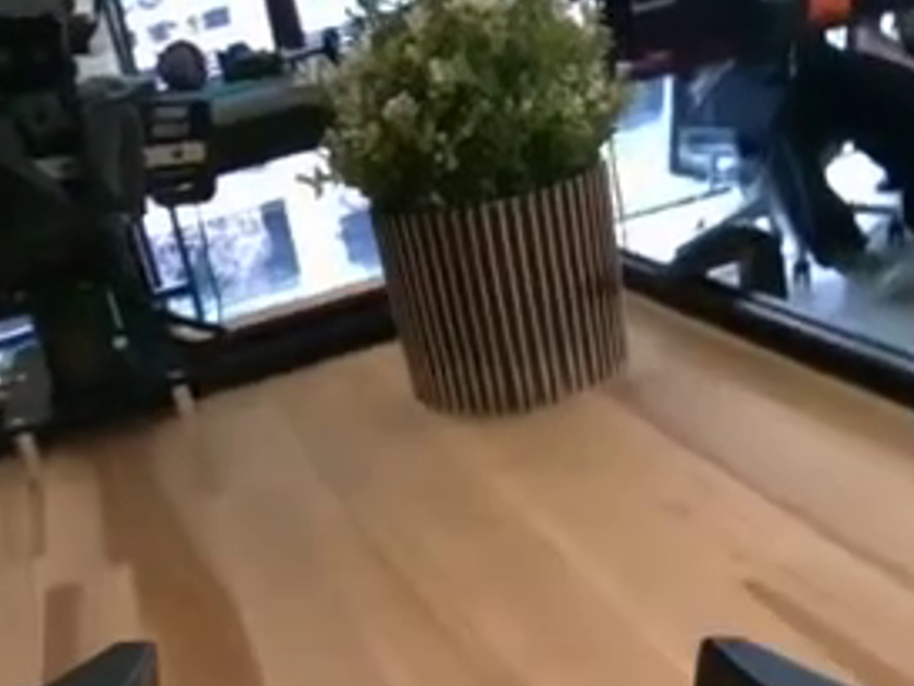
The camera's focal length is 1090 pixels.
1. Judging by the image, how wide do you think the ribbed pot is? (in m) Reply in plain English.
My estimate is 0.124 m.
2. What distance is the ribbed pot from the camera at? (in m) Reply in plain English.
Around 0.563 m.
